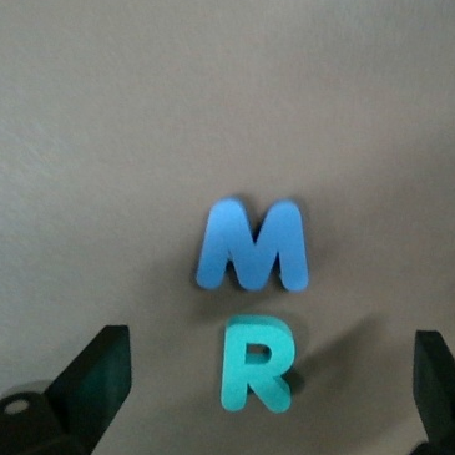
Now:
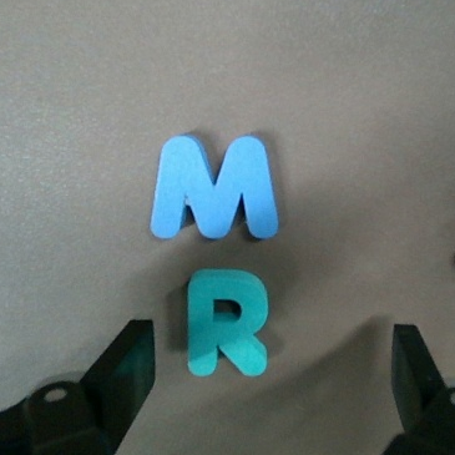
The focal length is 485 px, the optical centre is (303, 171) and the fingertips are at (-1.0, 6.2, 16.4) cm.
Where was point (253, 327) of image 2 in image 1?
[281, 368]
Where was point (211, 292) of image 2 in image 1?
[244, 336]
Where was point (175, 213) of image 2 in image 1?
[218, 267]
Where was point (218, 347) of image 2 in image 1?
[248, 385]
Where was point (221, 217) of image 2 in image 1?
[259, 271]
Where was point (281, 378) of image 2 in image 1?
[303, 415]
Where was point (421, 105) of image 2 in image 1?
[437, 177]
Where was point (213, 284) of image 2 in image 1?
[247, 330]
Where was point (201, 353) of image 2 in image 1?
[233, 390]
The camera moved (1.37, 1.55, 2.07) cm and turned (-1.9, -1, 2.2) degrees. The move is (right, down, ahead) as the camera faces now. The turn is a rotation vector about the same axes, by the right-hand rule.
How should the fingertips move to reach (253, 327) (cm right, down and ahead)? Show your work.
Same point in image 1: (281, 368)
Lens distortion: small
Corrected for the turn = (281, 368) rotated by (1.9, 1, -2.2) degrees = (297, 350)
Parallax in x = 297 - 253 = 44 px
Pixels from centre = 297 - 303 = -6 px
Depth = (focal length × move right - pixels from centre × move ahead) / parallax = (485 × 1.37 - (-6) × 2.07) / 44 = (664.45 - (-12.42)) / 44 = 676.87 / 44 = 15.4 cm
Right of the camera = (x - centre x) × depth / focal length = (253 - 303) × 15.4 / 485 = -1.6 cm
Down from the camera = (y - centre y) × depth / focal length = (327 - 171) × 15.4 / 485 = 5.0 cm
From the fingertips = (right, down, depth) - fingertips = (-1.6, 5.0, 15.4) - (-1.0, 6.2, 16.4) = (-0.6, -1.2, -1.0) cm
Between the fingers? maybe
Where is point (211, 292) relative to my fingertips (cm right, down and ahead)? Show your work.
Same point in image 1: (244, 336)
Lens distortion: small
Corrected for the turn = (244, 336) rotated by (1.9, 1, -2.2) degrees = (259, 320)
Parallax in x = 259 - 211 = 48 px
Pixels from centre = 259 - 303 = -44 px
Depth = (focal length × move right - pixels from centre × move ahead) / parallax = (485 × 1.37 - (-44) × 2.07) / 48 = (664.45 - (-91.08)) / 48 = 755.53 / 48 = 15.7 cm
Right of the camera = (x - centre x) × depth / focal length = (211 - 303) × 15.7 / 485 = -3.0 cm
Down from the camera = (y - centre y) × depth / focal length = (292 - 171) × 15.7 / 485 = 3.9 cm
From the fingertips = (right, down, depth) - fingertips = (-3.0, 3.9, 15.7) - (-1.0, 6.2, 16.4) = (-2.0, -2.3, -0.7) cm
Between the fingers? no
